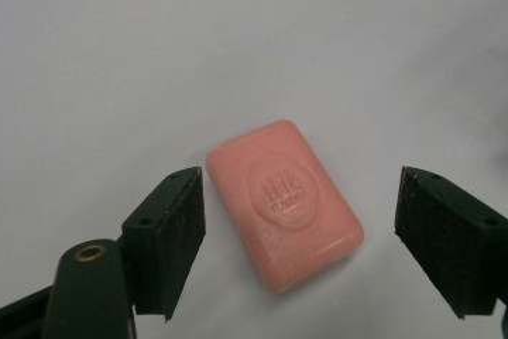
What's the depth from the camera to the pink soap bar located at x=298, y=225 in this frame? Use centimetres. Maybe 13.9 centimetres.
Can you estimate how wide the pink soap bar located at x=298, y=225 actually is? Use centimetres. Maybe 5.0 centimetres.
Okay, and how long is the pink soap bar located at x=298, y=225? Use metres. Somewhere around 0.075 metres.
